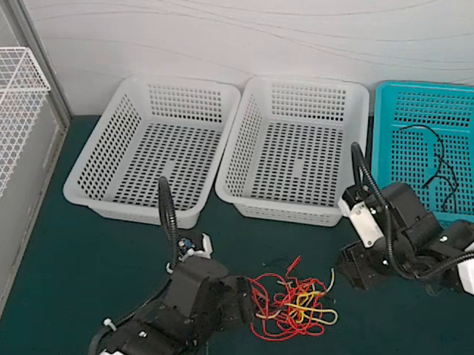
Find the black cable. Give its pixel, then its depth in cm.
(443, 162), 115.9 cm
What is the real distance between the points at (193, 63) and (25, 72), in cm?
43.1
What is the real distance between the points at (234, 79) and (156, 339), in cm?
69.8
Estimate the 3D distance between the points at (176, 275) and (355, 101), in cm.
65.8
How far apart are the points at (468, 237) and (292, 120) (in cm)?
65.2
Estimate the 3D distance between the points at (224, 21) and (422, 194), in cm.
53.4
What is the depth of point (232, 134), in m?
1.08
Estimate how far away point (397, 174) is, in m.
1.14
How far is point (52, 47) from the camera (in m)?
1.12
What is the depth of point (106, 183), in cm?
109.2
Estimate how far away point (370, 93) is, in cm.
115.3
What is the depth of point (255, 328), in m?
0.90
